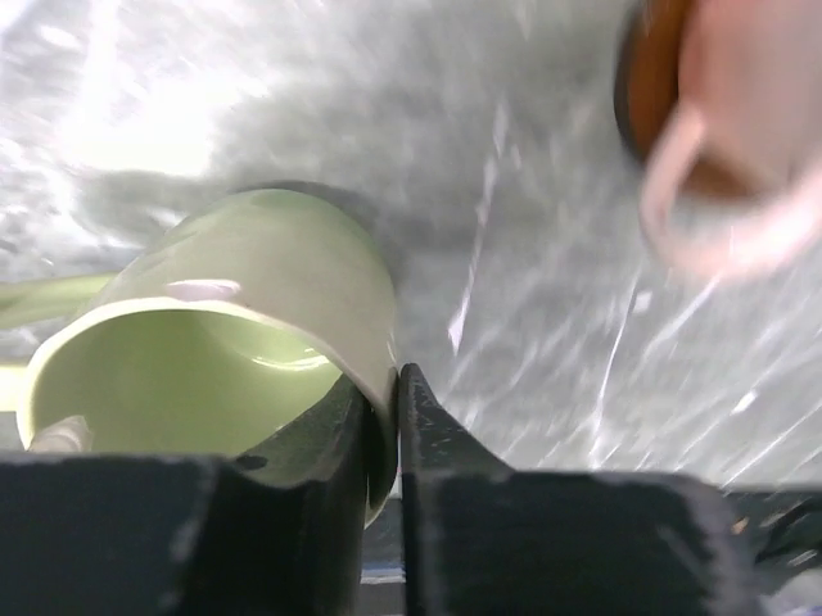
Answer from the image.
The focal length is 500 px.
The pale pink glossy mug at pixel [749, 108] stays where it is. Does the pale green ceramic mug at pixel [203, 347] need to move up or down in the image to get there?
up
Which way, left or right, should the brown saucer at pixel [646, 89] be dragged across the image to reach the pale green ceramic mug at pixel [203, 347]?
left
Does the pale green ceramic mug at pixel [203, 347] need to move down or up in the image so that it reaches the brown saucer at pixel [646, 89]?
up
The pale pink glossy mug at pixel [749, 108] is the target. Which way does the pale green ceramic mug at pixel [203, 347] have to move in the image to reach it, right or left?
right
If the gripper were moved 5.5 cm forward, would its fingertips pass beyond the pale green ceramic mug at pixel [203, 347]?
yes
